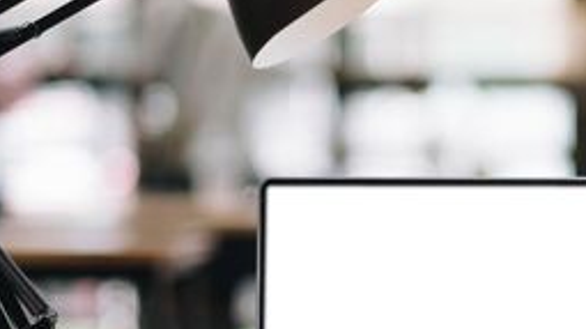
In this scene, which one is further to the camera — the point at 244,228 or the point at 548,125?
the point at 548,125

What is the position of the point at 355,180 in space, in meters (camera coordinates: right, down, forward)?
(0.06, 0.02, 1.87)

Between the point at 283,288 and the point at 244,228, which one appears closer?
the point at 283,288

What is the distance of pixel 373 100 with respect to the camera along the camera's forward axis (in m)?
7.78

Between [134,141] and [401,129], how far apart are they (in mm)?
1086

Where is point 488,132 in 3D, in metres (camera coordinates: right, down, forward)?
(0.80, -0.13, 7.67)

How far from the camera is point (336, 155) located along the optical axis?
774 centimetres

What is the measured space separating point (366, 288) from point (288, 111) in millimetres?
5910

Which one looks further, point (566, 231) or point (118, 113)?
point (118, 113)

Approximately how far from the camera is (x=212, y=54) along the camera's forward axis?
287 inches

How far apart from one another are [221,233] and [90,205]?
1191mm

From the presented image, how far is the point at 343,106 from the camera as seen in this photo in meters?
7.79

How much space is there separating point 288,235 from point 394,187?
116 millimetres

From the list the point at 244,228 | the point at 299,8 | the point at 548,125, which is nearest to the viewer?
the point at 299,8

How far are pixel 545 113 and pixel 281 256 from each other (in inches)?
234

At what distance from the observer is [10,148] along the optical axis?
7.69 m

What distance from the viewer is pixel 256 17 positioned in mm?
1761

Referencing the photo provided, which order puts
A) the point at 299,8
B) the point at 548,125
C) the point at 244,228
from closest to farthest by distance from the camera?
the point at 299,8 → the point at 244,228 → the point at 548,125

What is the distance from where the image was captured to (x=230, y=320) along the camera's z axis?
6.79 metres

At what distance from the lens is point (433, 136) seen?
770cm

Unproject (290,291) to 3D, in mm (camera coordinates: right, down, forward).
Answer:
(-2, 124, 1857)

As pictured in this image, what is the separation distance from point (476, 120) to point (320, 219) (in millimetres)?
5850

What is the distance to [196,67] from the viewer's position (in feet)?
23.8
